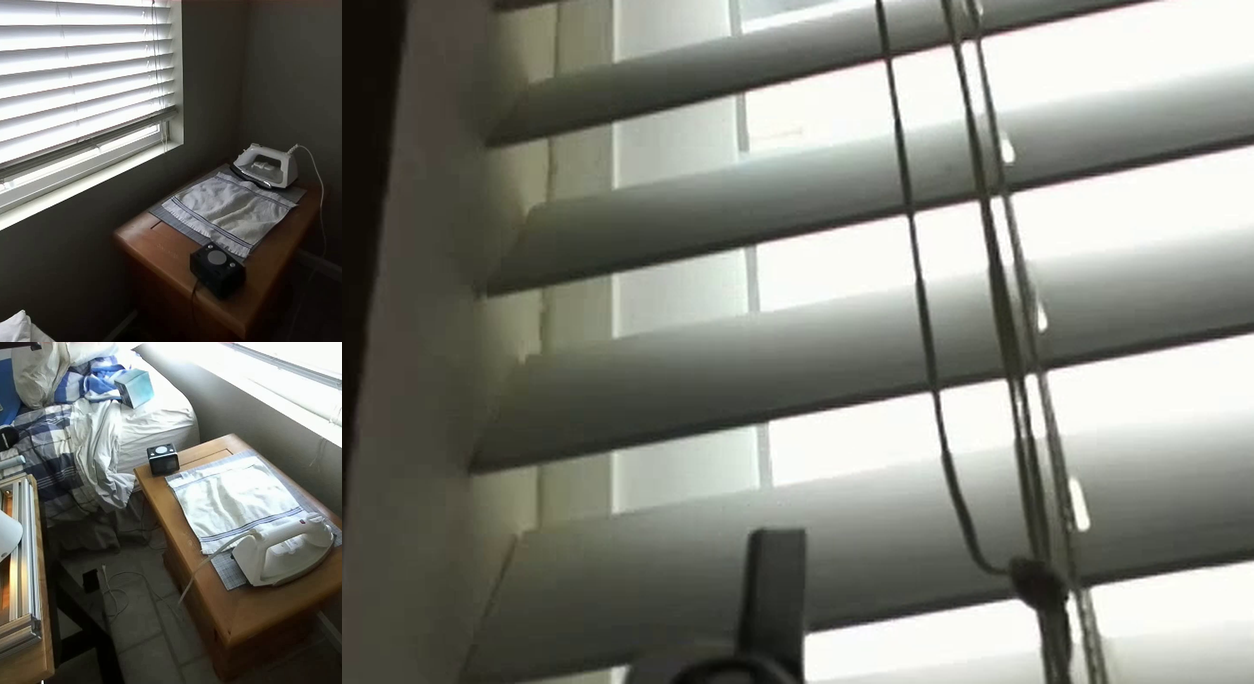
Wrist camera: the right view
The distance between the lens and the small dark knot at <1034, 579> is 21 cm.
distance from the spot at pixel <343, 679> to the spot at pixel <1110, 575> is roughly 12 cm
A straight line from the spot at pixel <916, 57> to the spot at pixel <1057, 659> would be 15 cm long.
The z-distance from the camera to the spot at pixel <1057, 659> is 21 cm.
